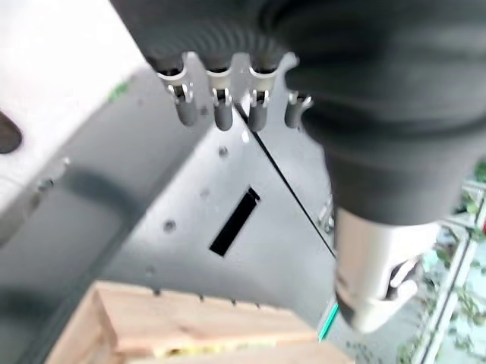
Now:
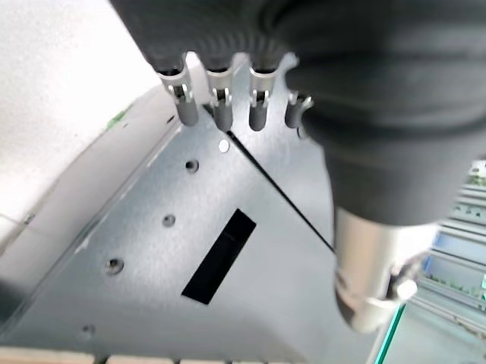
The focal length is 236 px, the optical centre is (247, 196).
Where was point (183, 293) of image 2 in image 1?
[210, 248]
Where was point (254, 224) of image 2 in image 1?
[261, 198]
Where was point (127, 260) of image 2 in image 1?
[177, 223]
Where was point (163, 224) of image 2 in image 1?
[201, 196]
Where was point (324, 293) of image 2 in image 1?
[306, 254]
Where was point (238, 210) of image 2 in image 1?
[250, 187]
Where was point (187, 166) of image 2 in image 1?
[220, 152]
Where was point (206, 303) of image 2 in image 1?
[223, 257]
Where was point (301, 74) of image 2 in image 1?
on the gripper
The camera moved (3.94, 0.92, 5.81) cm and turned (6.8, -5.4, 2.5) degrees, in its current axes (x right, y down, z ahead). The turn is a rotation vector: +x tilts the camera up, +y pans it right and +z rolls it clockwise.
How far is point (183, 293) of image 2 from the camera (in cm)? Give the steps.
Match in image 1: (210, 248)
Lens distortion: small
Without the rotation = (210, 248) rotated by (-6.8, 5.4, -2.5) degrees = (235, 279)
Parallax in x = 235 - 183 = 52 px
Pixels from centre = 235 - 247 = -12 px
Depth = (focal length * move right - pixels from centre * move ahead) / parallax = (236 * 3.94 - (-12) * 5.81) / 52 = (929.84 - (-69.72)) / 52 = 999.56 / 52 = 19.2 cm
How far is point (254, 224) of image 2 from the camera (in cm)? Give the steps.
Match in image 1: (261, 198)
Lens distortion: small
Without the rotation = (261, 198) rotated by (-6.8, 5.4, -2.5) degrees = (284, 225)
Parallax in x = 284 - 254 = 30 px
Pixels from centre = 284 - 247 = 37 px
Depth = (focal length * move right - pixels from centre * move ahead) / parallax = (236 * 3.94 - 37 * 5.81) / 30 = (929.84 - 214.97) / 30 = 714.87 / 30 = 23.8 cm
